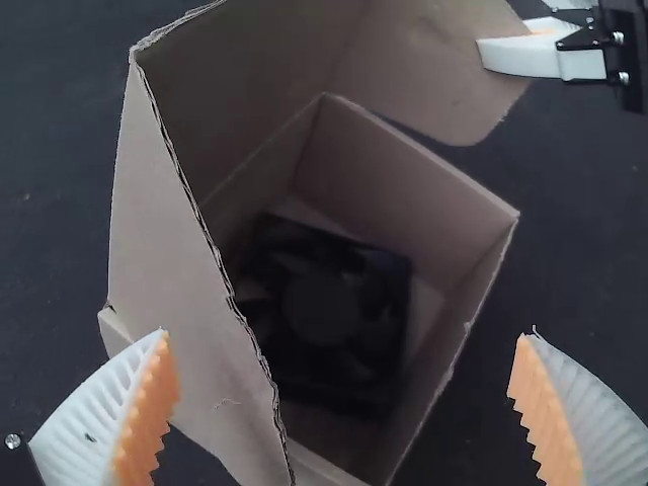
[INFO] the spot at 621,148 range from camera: 0.542 meters
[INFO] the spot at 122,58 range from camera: 0.394 meters
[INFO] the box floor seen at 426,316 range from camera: 0.341 meters
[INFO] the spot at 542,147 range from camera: 0.486 meters
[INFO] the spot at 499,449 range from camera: 0.305 meters
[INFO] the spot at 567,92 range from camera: 0.568 meters
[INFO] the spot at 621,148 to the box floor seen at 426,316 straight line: 0.359 meters
